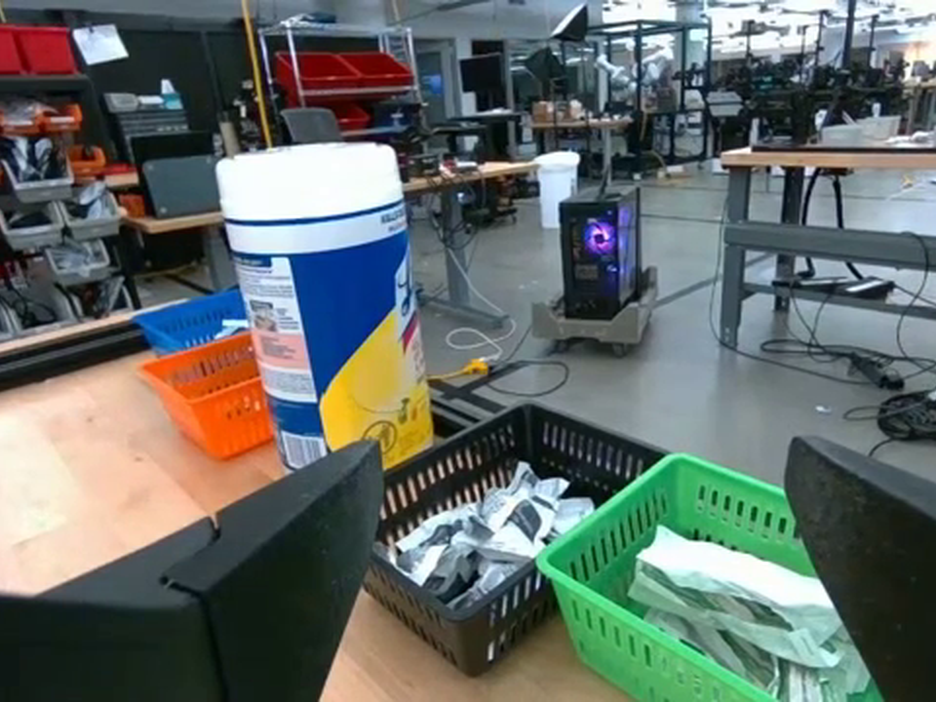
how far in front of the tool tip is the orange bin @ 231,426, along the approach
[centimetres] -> 30 cm.
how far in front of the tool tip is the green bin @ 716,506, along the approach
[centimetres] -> 17 cm.
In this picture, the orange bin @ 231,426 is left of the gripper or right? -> Left.
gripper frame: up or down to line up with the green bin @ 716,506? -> Down.
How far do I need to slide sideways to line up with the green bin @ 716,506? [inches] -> 3 in to the right.
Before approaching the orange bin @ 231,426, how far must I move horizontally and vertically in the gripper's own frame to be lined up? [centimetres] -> 22 cm to the left, 15 cm down.
